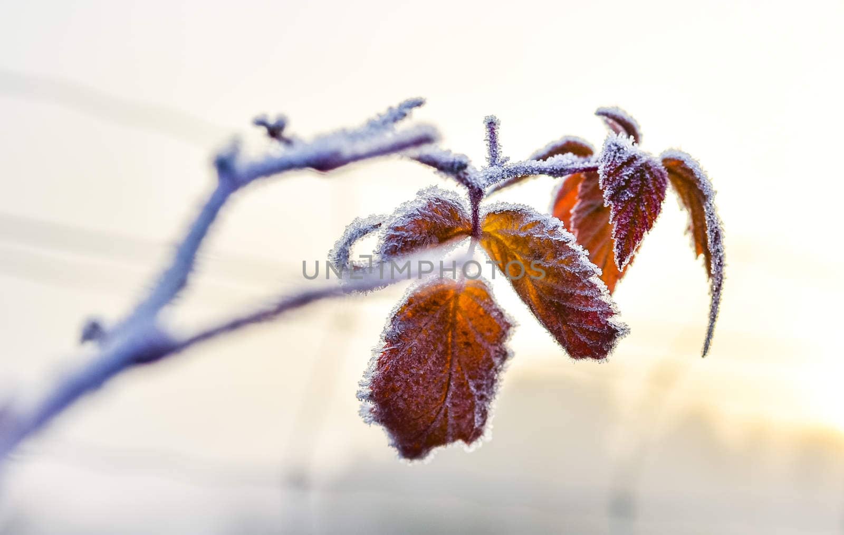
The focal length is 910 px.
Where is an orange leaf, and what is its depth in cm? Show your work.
Position in the image: (700, 223)
Opposite edges: (683, 152), (706, 355)
Span in pixels = sqrt((706 - 683)**2 + (355 - 152)**2) = 204 px
True span ~ 4.3 cm
Depth = focal length * true span / span in pixels = 910 * 4.3 / 204 = 19.2 cm
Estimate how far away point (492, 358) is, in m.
0.183
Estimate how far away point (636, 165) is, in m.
0.178
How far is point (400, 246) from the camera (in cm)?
16.3
